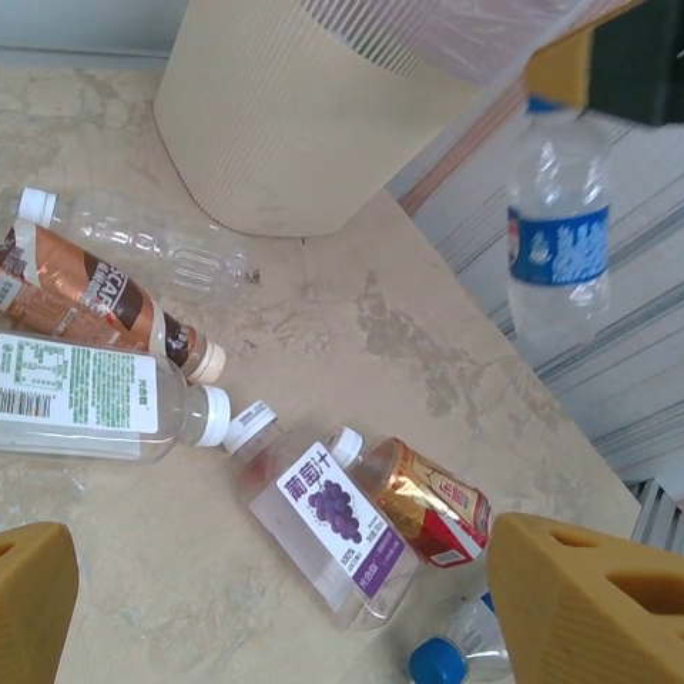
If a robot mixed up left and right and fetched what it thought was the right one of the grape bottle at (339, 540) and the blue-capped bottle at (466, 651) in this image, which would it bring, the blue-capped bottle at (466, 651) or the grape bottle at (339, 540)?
The grape bottle.
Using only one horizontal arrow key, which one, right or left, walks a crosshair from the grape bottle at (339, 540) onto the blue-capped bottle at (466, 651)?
Right.
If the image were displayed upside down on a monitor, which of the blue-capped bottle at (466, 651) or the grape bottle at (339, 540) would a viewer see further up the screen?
The blue-capped bottle.
